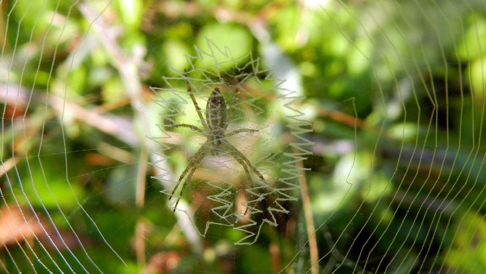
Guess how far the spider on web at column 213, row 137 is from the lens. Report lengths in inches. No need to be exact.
roughly 4 inches

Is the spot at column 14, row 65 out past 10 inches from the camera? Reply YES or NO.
NO

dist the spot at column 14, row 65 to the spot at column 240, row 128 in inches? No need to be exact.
roughly 2 inches

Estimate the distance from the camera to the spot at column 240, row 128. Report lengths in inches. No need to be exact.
roughly 4 inches

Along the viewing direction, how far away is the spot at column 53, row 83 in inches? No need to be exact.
roughly 5 inches

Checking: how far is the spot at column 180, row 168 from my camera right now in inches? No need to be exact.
roughly 4 inches

